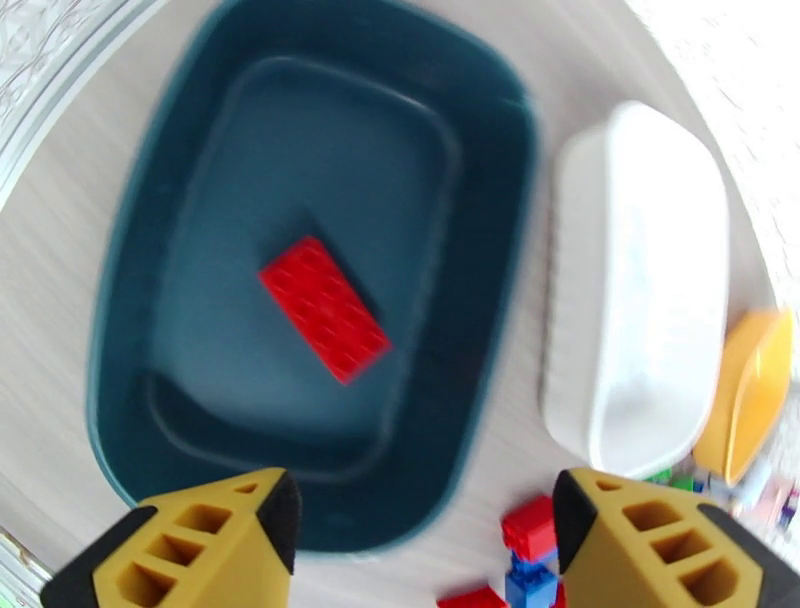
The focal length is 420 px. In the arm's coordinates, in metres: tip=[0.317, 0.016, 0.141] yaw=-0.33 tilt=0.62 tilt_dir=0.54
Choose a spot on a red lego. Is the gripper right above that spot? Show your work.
Red lego: pixel (306, 283)
Where the gripper would land: (306, 383)
Error right in the picture ≈ -0.003 m
Error up in the picture ≈ 0.052 m
Picture right, in the arm's axes = (cos(yaw), sin(yaw)) = (cos(-0.33), sin(-0.33)) = (0.946, -0.324)
Picture up, in the arm's axes = (-sin(yaw), cos(yaw)) = (0.324, 0.946)
Move = error right * picture right + error up * picture up = -0.003 * (0.946, -0.324) + 0.052 * (0.324, 0.946) = (0.014, 0.050) m
Goal = tip + move = (0.317, 0.016) + (0.014, 0.050) = (0.331, 0.066) m
Length of the move = sqrt(0.014^2 + 0.050^2) = 0.052 m
Lined up (within 0.02 m)? 0.052 >= 0.02, so no
